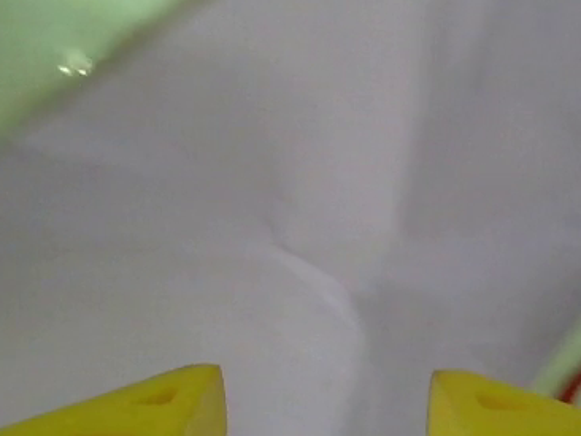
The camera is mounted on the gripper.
- Measured only along the gripper's pointing direction, how far away from the fingertips is the paper near (350, 149)? Measure in cm. Answer in JSON.
- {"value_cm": 9.9}
- Which way is the paper near (350, 149) from the fingertips, left or right, and how far? Measure in cm. Answer in JSON. Count right as positive.
- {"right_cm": 0.6}
